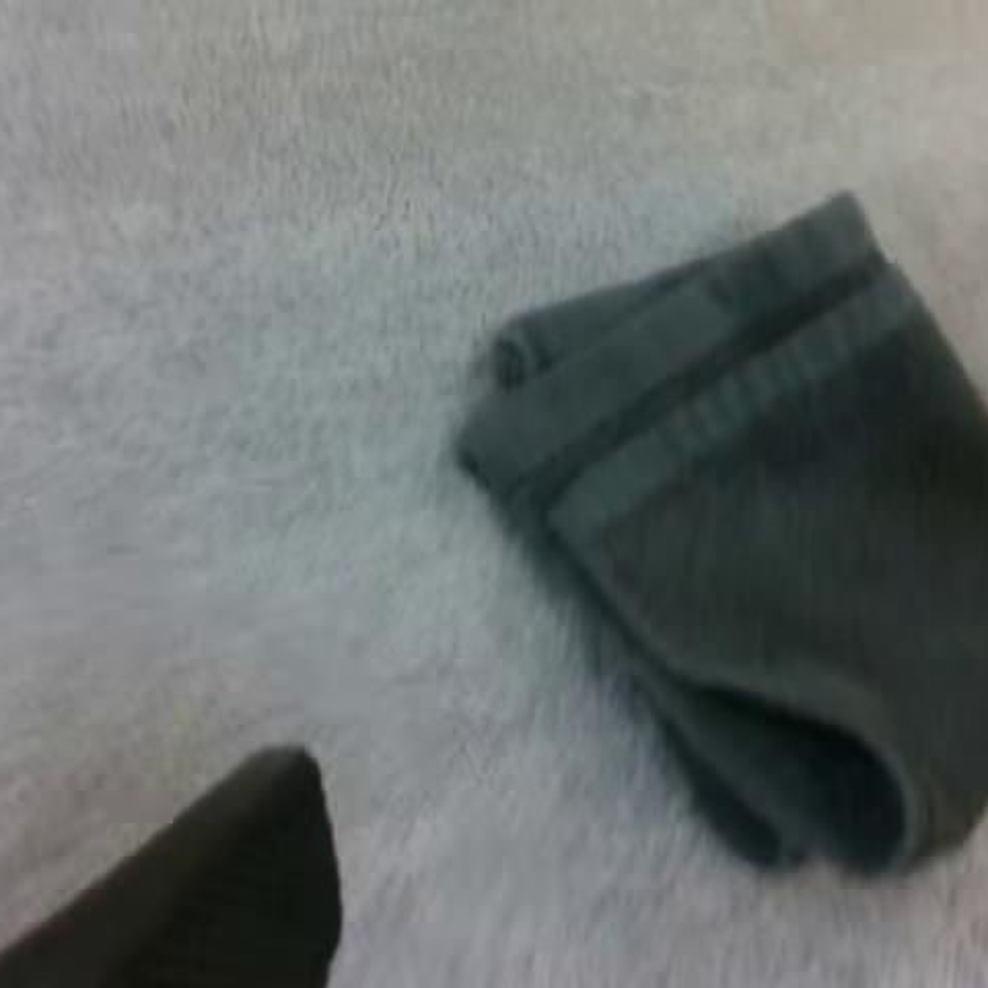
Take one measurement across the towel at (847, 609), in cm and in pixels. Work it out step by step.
Physical size ~ 15.7 cm
Edges: (626, 285), (982, 807)
Apparent size = sqrt((982 - 626)**2 + (807 - 285)**2) = 632 px
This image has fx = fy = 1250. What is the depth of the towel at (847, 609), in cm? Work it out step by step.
Depth = focal length * physical size / apparent size = 1250 * 15.7 / 632 = 31.1 cm
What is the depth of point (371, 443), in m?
0.250
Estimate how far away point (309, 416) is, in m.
0.245
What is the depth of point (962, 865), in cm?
31.0
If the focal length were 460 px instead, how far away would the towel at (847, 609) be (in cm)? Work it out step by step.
Depth = focal length * physical size / apparent size = 460 * 15.7 / 632 = 11.4 cm
